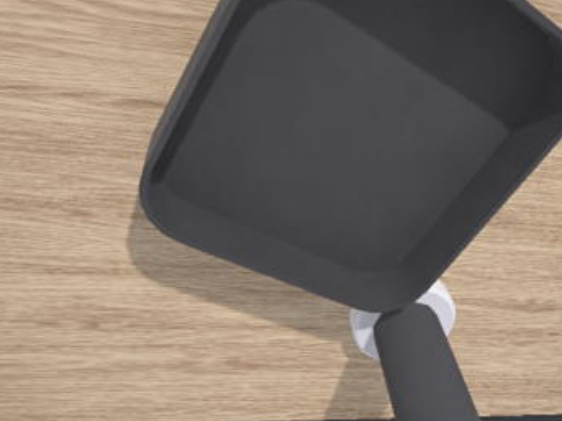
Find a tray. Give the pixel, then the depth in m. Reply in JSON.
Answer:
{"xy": [358, 100], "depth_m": 0.371}

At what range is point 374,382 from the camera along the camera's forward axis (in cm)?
53.3

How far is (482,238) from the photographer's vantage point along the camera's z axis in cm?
44.5

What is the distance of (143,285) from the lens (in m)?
0.447

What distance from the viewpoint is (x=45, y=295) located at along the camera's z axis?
0.445 m

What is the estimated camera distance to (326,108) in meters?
0.373

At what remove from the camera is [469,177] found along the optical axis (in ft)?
1.340

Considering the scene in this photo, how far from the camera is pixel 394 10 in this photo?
0.341m

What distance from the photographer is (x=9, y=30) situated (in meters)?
0.341

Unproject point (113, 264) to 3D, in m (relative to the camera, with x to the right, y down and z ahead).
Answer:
(-0.120, 0.040, 0.434)

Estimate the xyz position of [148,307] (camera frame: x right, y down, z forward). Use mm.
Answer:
(-102, 77, 459)
